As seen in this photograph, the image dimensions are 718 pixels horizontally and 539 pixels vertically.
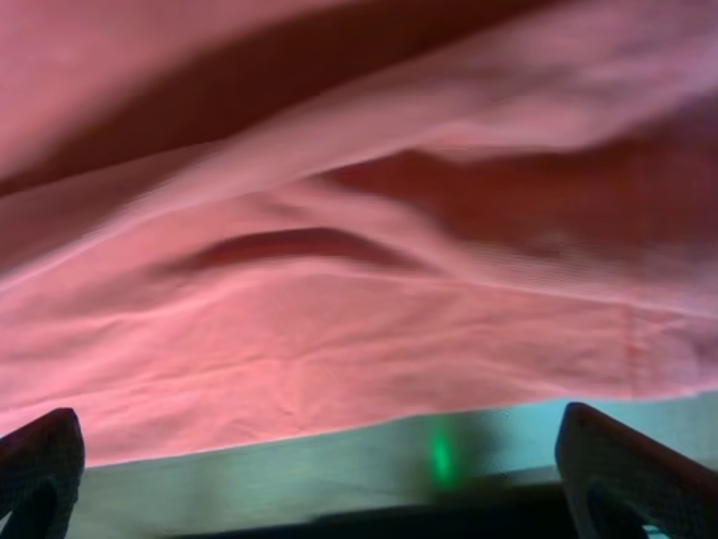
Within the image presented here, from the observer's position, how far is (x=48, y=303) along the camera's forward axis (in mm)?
182

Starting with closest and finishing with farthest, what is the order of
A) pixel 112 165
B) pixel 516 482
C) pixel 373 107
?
pixel 373 107 < pixel 112 165 < pixel 516 482

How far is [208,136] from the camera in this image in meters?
0.135

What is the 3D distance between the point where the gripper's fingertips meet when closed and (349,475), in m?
0.216

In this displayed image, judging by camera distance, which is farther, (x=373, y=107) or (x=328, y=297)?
(x=328, y=297)

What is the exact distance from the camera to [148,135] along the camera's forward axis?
13.4 centimetres

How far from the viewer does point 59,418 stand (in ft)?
0.275

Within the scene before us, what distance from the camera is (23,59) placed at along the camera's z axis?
0.379 feet

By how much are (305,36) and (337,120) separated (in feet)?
0.069

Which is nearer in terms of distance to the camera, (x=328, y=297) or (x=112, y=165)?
(x=112, y=165)

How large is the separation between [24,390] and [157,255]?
13.8cm

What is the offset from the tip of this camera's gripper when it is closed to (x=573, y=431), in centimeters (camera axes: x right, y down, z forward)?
(4.9, -0.4, 0.0)

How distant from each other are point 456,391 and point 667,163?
0.126 meters

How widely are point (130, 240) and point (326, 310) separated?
2.97 inches

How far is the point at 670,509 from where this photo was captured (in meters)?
0.071

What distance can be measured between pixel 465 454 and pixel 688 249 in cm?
16.1

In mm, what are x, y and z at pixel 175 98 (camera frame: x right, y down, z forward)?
(-50, -46, 127)

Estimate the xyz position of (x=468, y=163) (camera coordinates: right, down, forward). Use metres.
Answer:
(0.030, -0.029, 0.137)

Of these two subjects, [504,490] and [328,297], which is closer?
[328,297]

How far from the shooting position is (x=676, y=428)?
24.0 cm

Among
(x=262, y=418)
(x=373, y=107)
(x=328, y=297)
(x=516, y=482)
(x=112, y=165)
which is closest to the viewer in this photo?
(x=373, y=107)

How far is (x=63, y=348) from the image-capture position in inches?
7.97

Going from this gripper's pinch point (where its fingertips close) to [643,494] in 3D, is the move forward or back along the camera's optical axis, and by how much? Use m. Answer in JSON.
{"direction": "back", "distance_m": 0.019}

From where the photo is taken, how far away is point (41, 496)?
79mm

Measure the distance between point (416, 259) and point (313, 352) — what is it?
71 mm

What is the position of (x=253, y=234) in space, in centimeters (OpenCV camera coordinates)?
(-3.5, -1.2, 15.7)

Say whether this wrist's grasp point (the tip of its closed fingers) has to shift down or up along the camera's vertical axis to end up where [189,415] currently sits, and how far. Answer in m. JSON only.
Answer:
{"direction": "down", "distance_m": 0.042}
